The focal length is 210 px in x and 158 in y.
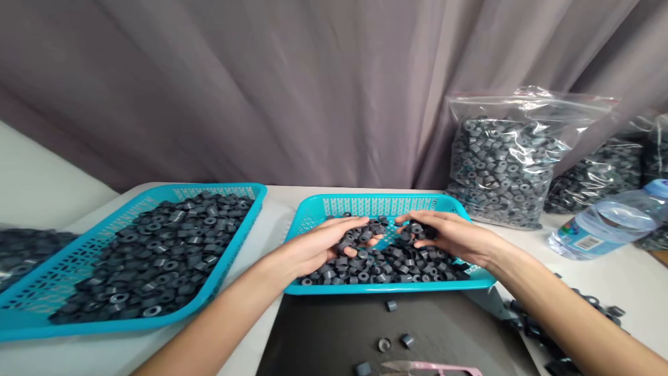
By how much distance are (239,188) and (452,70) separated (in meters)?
0.455

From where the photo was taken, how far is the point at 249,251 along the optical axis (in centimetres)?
38.0

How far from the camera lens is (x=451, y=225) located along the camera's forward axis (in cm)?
24.2

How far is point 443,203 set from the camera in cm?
35.9

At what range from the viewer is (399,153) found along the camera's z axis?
388mm

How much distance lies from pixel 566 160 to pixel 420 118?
338mm

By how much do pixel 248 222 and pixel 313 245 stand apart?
15.4 centimetres

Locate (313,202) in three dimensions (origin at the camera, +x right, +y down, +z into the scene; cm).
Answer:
(-3.2, 3.3, 38.4)

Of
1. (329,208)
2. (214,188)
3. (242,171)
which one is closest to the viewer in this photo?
(329,208)

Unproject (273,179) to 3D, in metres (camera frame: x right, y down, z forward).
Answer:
(-0.134, -0.027, 0.534)

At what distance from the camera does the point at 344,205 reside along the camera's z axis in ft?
1.325

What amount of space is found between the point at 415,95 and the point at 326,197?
0.857ft

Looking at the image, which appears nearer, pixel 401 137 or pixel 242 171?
pixel 401 137

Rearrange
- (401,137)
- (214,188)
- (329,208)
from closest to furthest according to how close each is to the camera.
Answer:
1. (401,137)
2. (329,208)
3. (214,188)

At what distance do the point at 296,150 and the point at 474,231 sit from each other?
1.194 feet

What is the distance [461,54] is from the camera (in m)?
0.264

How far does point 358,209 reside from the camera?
0.403m

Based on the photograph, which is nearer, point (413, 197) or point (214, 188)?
point (413, 197)

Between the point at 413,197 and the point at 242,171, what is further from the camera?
the point at 242,171

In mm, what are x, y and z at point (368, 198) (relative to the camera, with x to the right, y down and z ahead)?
(66, 25, 390)

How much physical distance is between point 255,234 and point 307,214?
0.107 metres

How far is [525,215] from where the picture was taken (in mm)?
303

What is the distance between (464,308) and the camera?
0.250m
